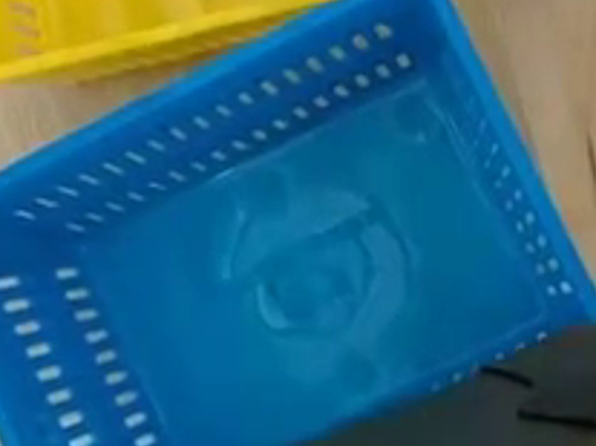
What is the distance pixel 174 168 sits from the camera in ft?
0.966

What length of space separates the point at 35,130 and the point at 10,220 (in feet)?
0.765

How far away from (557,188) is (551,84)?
50mm

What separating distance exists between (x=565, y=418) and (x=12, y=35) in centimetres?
28.8

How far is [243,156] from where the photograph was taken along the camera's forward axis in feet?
0.984

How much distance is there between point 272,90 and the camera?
272 millimetres

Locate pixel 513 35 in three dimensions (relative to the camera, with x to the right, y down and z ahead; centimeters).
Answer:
(10.4, -9.1, 44.0)

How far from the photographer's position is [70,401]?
0.940 ft

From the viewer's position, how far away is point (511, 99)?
438mm

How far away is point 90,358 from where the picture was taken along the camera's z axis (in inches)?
11.79

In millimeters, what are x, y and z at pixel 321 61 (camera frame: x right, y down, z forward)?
(7, -45, 266)

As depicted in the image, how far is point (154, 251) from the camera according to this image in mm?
311

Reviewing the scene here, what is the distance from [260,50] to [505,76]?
0.713 ft

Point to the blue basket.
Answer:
[260, 260]

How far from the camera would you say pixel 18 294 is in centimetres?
28.8
